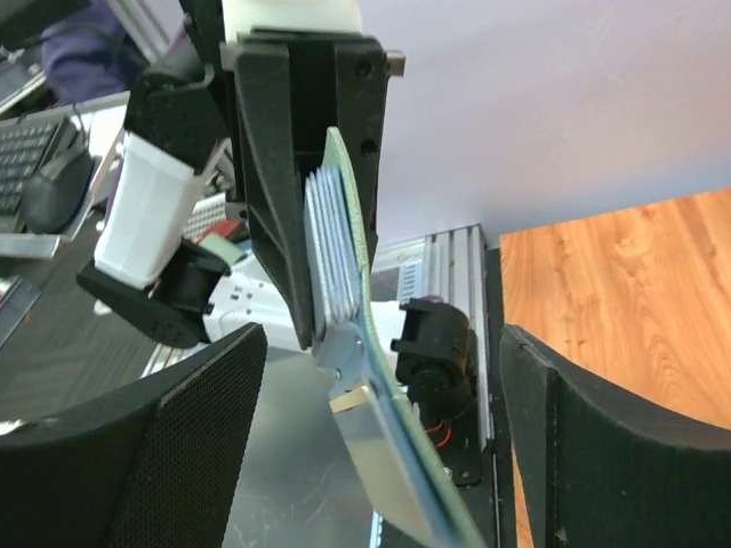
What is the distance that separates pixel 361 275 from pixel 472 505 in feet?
1.341

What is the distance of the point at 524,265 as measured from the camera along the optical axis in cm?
67.2

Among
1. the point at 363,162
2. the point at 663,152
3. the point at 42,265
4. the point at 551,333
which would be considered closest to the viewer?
the point at 363,162

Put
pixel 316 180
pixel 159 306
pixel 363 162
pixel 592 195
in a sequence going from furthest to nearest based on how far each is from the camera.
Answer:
1. pixel 592 195
2. pixel 159 306
3. pixel 363 162
4. pixel 316 180

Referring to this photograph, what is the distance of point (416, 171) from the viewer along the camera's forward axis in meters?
0.717

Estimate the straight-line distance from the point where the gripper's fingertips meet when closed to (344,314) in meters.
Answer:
0.022

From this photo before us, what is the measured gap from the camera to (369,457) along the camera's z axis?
0.551ft

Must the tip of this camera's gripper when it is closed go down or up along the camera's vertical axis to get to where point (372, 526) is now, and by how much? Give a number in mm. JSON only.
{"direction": "down", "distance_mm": 243}

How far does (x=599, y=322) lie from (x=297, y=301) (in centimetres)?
47.3

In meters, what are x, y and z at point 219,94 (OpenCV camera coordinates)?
(-0.086, -0.107, 0.297)

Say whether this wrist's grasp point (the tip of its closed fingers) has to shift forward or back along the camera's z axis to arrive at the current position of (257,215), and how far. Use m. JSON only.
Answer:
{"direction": "forward", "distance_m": 0.086}

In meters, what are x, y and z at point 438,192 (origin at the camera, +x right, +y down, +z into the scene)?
(0.111, -0.124, 0.737)

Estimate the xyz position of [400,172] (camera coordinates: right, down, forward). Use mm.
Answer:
(53, -149, 724)

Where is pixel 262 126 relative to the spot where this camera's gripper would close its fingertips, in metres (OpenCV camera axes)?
(-0.045, -0.076, 0.046)

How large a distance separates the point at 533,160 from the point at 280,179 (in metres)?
0.557

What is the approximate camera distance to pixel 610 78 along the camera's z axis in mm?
576

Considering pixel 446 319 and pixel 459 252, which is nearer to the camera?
pixel 446 319

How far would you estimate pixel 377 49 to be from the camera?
199mm

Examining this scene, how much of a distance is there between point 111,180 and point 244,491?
0.386 m

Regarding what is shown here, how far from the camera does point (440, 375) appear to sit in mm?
460

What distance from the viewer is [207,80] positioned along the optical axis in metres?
0.293

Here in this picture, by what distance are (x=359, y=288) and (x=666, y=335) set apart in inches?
19.11

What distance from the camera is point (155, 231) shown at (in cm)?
40.8

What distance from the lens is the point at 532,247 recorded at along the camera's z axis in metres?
0.688

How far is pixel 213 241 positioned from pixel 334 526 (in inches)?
13.04

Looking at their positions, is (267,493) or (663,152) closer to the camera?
(267,493)

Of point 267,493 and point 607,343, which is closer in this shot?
point 607,343
